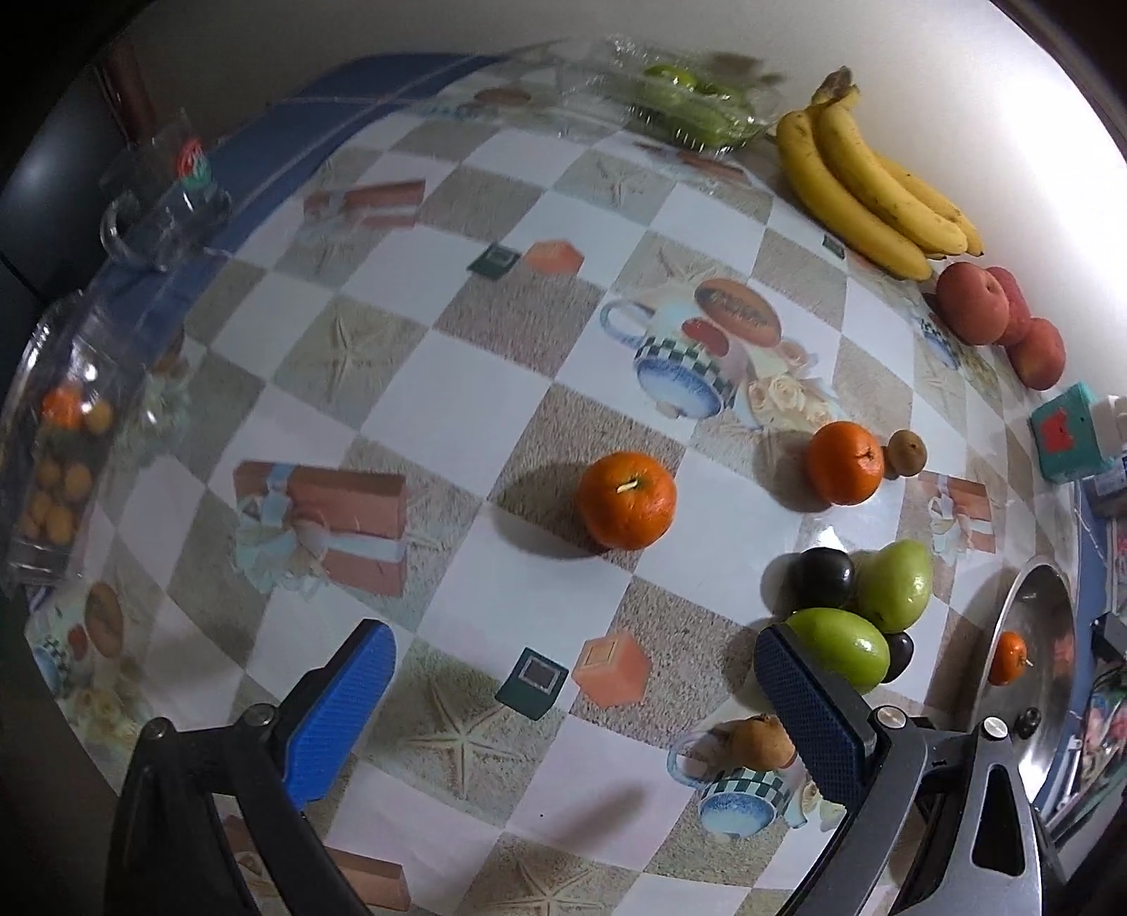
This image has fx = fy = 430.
If the camera photo were rotated 180 degrees, which side of the small orange at pixel <624, 497> would the small round brown fruit at pixel <906, 453> appear on: right or left?
[A] left
[B] right
Answer: A
Which sideways nudge to the small orange at pixel <624, 497> is the risky one with the small round brown fruit at pixel <906, 453> nearby, left or right from the camera's view?
[A] left
[B] right
Answer: B
